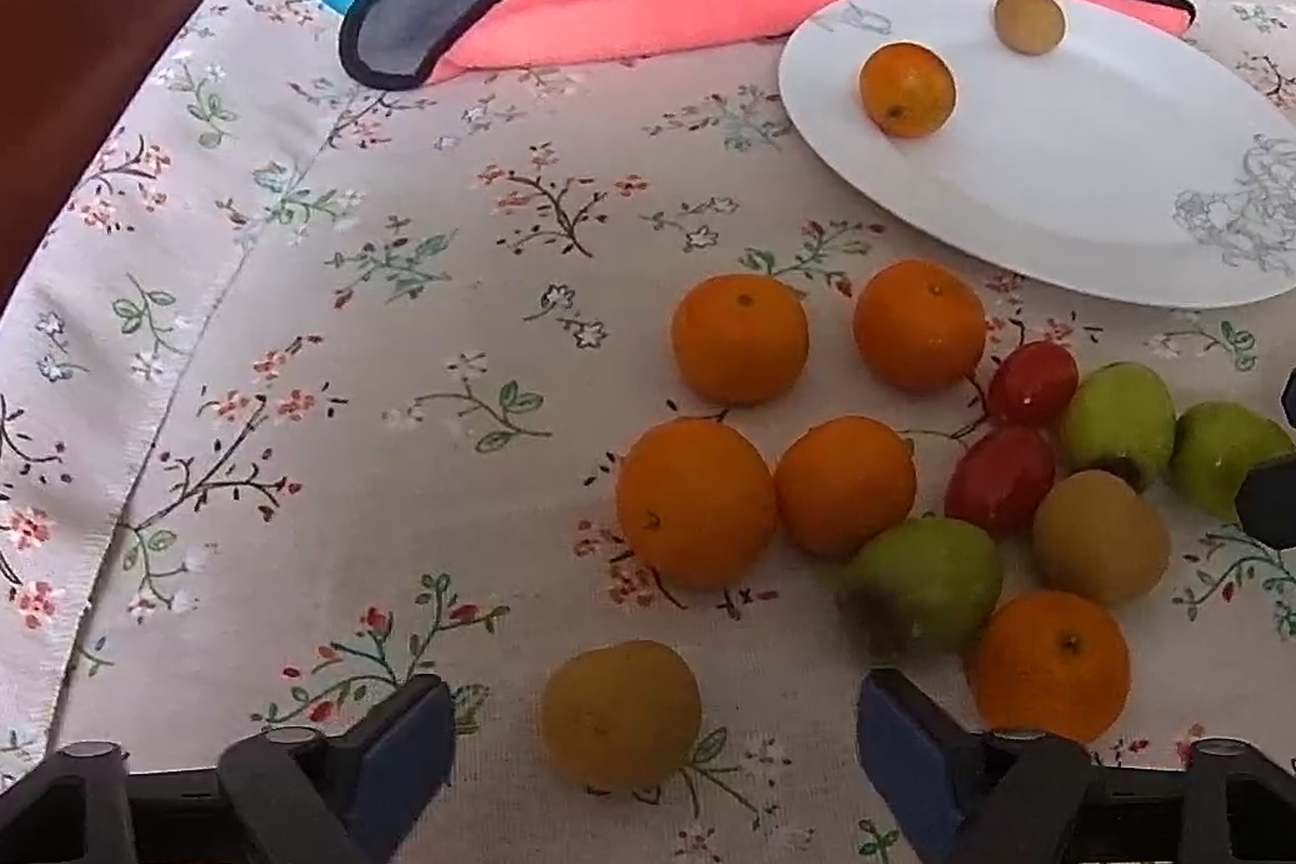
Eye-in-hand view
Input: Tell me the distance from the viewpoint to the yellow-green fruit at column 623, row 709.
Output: ~16.0 cm.
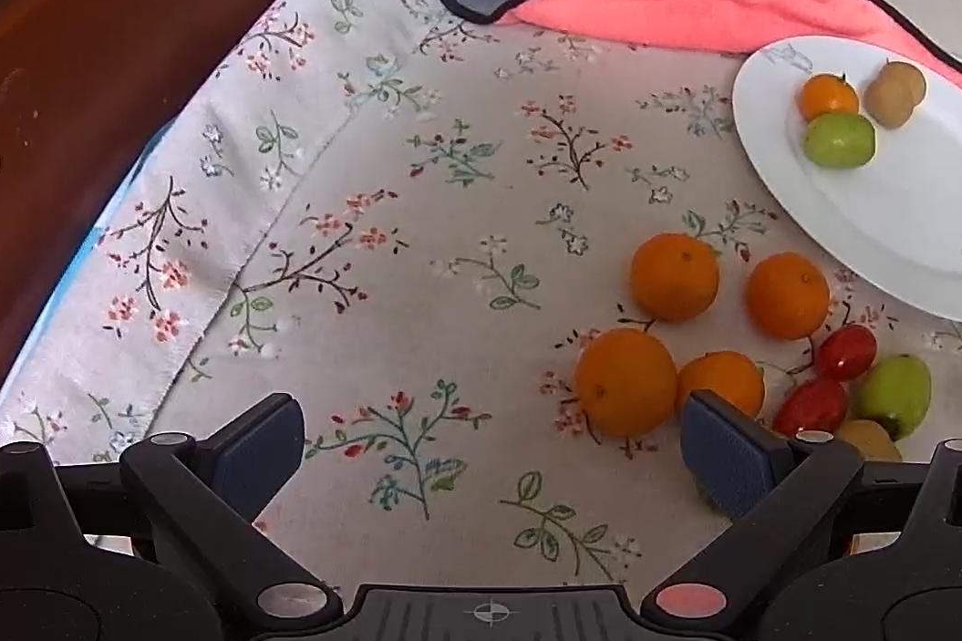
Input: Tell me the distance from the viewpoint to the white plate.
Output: ~28.7 cm.
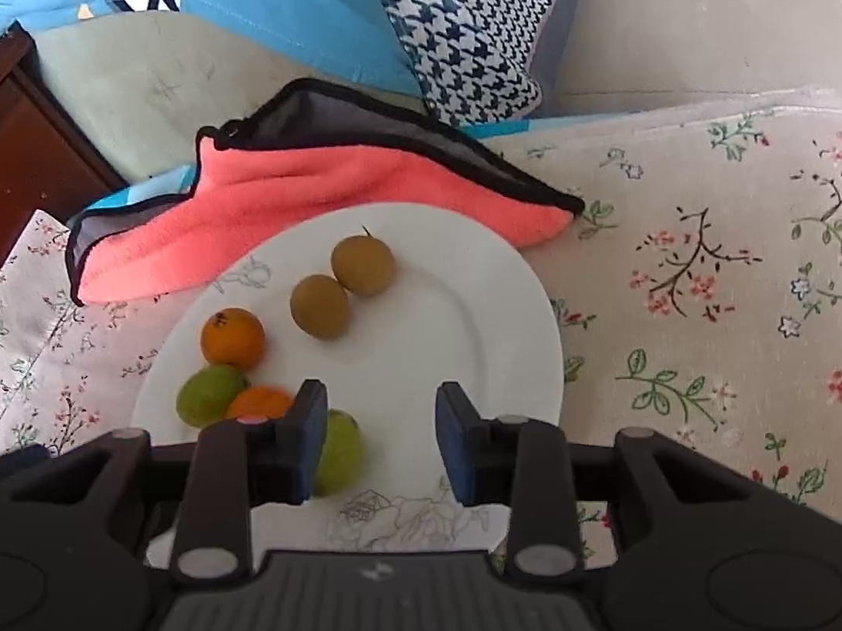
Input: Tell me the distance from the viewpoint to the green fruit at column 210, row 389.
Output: ~23.8 cm.
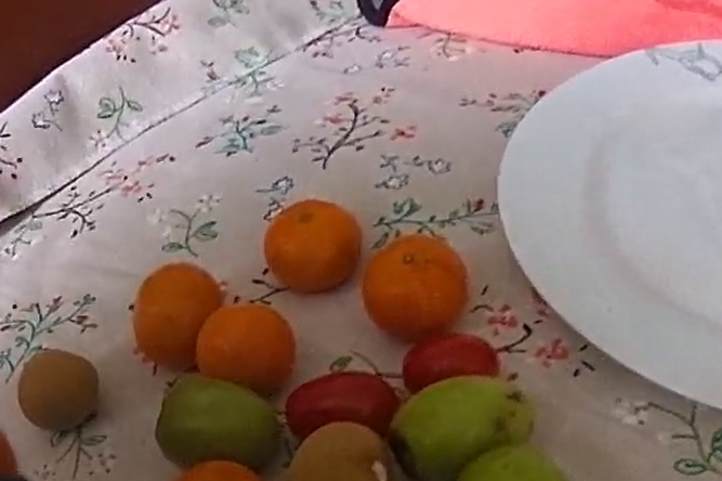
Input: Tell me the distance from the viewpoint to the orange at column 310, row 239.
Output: ~26.4 cm.
